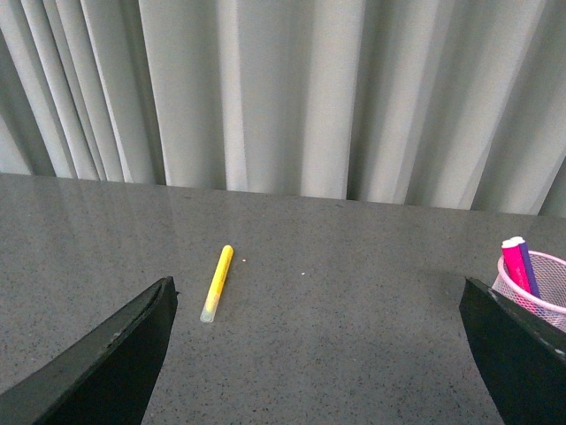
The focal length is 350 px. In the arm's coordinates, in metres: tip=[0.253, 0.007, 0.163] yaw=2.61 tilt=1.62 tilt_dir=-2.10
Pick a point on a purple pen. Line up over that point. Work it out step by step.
Purple pen: at (533, 285)
Where the gripper would land: below the image
Gap right in the image ≈ 0.261 m
Gap up in the image ≈ 0.216 m
Image right, in the arm's axes = (cos(yaw), sin(yaw)) = (cos(2.61), sin(2.61)) = (-0.862, 0.507)
Image up, in the arm's axes = (-sin(yaw), cos(yaw)) = (-0.507, -0.862)
Move = gap right · image right + gap up · image up = 0.261 · (-0.862, 0.507) + 0.216 · (-0.507, -0.862) = (-0.334, -0.054) m
New position = tip + move = (0.253, 0.007) + (-0.334, -0.054) = (-0.081, -0.047) m
Distance to move = √((-0.334)² + (-0.054)²) = 0.338 m
Already lined up (within 0.02 m)? 0.338 ≥ 0.02, so no
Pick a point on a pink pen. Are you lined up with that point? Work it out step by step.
Pink pen: at (509, 247)
Where the gripper would land: below the image
Gap right in the image ≈ 0.230 m
Gap up in the image ≈ 0.229 m
Image right, in the arm's axes = (cos(yaw), sin(yaw)) = (cos(2.61), sin(2.61)) = (-0.862, 0.507)
Image up, in the arm's axes = (-sin(yaw), cos(yaw)) = (-0.507, -0.862)
Move = gap right · image right + gap up · image up = 0.230 · (-0.862, 0.507) + 0.229 · (-0.507, -0.862) = (-0.314, -0.081) m
New position = tip + move = (0.253, 0.007) + (-0.314, -0.081) = (-0.061, -0.074) m
Distance to move = √((-0.314)² + (-0.081)²) = 0.324 m
Lined up (within 0.02 m)? 0.324 ≥ 0.02, so no
